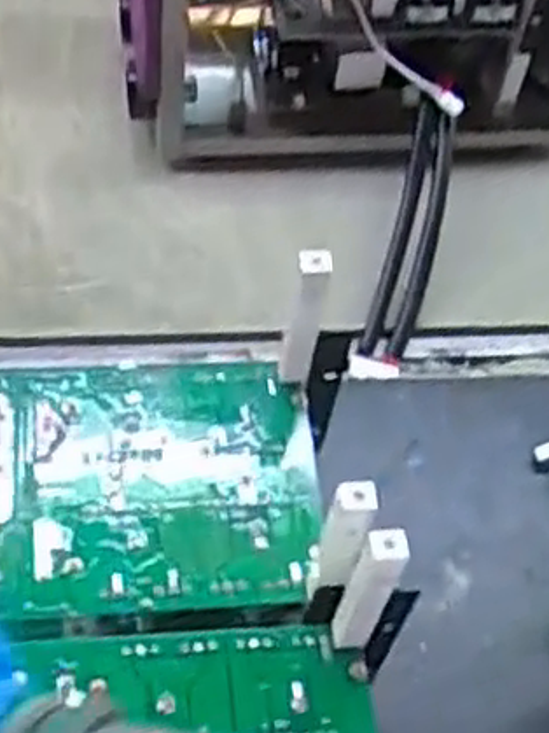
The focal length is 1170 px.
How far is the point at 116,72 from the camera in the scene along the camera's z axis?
75.9 centimetres

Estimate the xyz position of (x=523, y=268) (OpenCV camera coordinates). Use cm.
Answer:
(16.0, -6.3, 75.6)

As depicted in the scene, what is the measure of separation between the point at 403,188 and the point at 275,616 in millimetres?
371

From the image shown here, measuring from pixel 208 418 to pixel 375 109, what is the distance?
33.2cm

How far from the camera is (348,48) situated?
2.459 ft

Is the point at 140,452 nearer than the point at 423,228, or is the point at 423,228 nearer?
the point at 140,452

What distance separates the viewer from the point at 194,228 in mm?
741

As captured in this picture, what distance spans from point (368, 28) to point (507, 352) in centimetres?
22.2

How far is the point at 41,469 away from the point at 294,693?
0.139 metres

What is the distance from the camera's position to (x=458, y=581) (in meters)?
0.627

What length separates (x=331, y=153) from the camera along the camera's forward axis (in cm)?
77.1

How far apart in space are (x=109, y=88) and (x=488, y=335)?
0.292m

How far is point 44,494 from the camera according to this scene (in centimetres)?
48.9

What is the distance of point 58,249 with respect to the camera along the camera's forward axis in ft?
2.376

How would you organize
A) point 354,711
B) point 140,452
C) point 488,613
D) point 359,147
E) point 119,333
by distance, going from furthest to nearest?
point 359,147 → point 119,333 → point 488,613 → point 140,452 → point 354,711

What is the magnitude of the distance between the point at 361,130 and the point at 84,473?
0.366 meters

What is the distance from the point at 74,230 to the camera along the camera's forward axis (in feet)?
2.399

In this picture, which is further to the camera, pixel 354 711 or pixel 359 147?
pixel 359 147

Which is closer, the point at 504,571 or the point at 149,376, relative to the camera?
the point at 149,376

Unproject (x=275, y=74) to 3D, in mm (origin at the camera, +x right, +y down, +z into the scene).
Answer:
(1, -196, 780)

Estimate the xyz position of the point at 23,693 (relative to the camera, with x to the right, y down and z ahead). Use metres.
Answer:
(-0.066, 0.085, 0.309)

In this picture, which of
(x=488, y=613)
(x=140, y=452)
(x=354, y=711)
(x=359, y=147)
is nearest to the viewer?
(x=354, y=711)

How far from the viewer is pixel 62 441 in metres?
0.501
